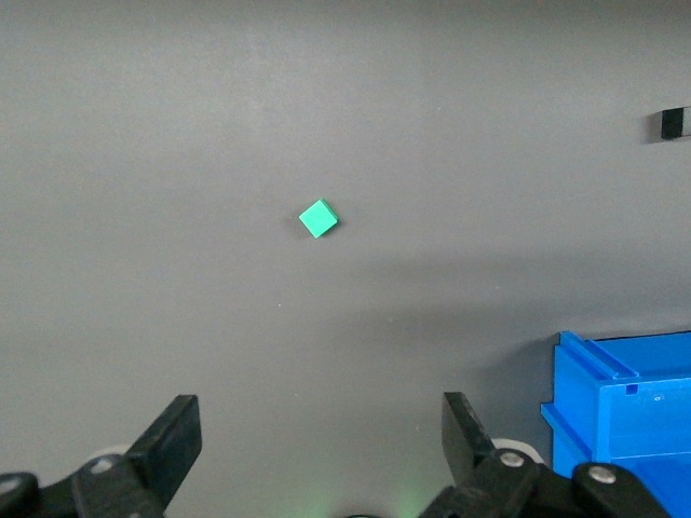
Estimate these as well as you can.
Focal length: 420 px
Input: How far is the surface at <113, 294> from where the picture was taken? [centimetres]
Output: About 59.0 cm
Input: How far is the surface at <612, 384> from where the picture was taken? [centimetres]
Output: About 46.6 cm
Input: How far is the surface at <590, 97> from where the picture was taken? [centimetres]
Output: About 53.3 cm
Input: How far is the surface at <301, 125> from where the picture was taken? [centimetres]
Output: About 53.9 cm
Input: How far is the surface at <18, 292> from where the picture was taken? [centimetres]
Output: About 59.0 cm
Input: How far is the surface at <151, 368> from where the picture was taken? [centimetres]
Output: About 61.7 cm
